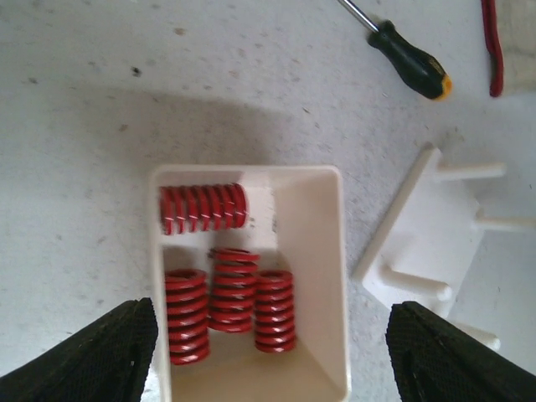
**Question:** lateral delta fingertips to the large spring located at (187, 299)
Reply in plain English.
**Answer:** With respect to the gripper tips, the lateral displacement of the large spring located at (187, 299) is 5 cm left.

**Question:** lateral delta fingertips to the screwdriver located at (420, 70)
Reply in plain English.
**Answer:** With respect to the gripper tips, the lateral displacement of the screwdriver located at (420, 70) is 13 cm right.

**Question:** how far do I still have to push forward to be even with the large spring located at (187, 299)
Reply in plain English.
**Answer:** The gripper's remaining advance to be level with the large spring located at (187, 299) is 8 cm.

